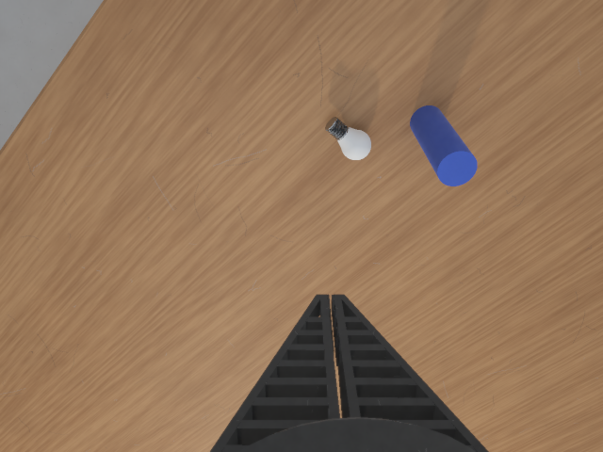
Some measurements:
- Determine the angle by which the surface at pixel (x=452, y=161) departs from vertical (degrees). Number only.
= 90
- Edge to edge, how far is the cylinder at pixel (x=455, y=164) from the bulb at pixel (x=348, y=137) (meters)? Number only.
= 0.030
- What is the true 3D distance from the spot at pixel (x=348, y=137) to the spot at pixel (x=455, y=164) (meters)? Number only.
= 0.080
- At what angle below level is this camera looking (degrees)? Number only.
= 55
